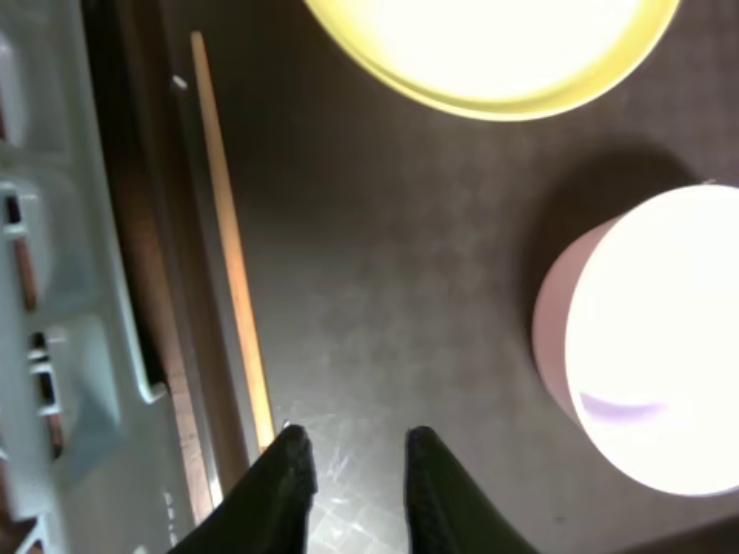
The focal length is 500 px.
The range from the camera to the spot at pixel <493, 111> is 21.6 cm.
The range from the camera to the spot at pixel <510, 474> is 23.2 cm.
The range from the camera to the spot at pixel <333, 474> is 21.4 cm.
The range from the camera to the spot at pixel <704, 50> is 24.7 cm.
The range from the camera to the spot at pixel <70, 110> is 15.3 cm.
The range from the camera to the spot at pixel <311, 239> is 20.8 cm.
